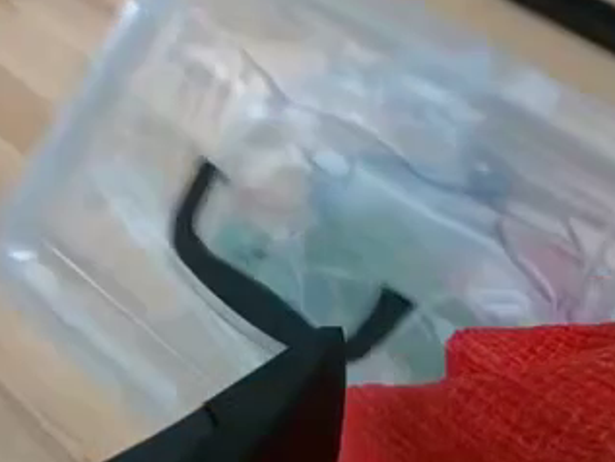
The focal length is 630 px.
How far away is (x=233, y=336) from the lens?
0.250 metres

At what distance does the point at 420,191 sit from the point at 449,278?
0.034 m

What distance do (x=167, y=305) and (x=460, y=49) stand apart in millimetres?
152

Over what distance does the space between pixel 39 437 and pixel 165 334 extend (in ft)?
0.839

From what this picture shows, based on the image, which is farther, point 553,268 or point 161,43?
point 161,43

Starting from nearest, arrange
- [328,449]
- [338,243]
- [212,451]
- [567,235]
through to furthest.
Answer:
[212,451], [328,449], [567,235], [338,243]

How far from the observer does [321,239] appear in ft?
0.778

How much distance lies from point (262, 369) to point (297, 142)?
0.170 m

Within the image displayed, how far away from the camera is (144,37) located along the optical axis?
28.1 cm

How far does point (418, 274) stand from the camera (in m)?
0.222

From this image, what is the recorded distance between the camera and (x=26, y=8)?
0.528m

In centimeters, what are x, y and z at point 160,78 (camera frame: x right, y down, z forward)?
(-5.9, -6.3, 27.8)

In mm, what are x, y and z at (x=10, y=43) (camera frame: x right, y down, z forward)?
(-222, -142, 528)

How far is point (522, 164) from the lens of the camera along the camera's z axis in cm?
21.3

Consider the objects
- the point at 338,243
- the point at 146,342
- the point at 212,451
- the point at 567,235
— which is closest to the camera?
the point at 212,451

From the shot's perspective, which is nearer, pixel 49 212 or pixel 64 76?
pixel 49 212

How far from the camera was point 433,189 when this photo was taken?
0.226 meters

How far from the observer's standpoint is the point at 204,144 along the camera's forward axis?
0.263m

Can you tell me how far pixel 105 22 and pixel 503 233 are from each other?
388 millimetres

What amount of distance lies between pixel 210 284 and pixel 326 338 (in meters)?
0.159

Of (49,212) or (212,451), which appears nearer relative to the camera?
(212,451)

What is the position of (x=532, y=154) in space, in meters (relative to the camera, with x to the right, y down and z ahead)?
(0.079, -0.027, 0.211)

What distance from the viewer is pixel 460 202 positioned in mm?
221
